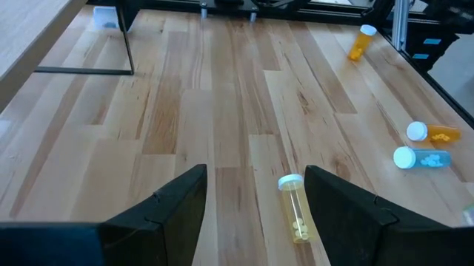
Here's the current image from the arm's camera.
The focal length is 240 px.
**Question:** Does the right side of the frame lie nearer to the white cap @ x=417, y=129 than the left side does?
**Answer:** yes

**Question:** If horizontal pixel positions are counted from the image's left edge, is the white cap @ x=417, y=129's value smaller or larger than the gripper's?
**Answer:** larger

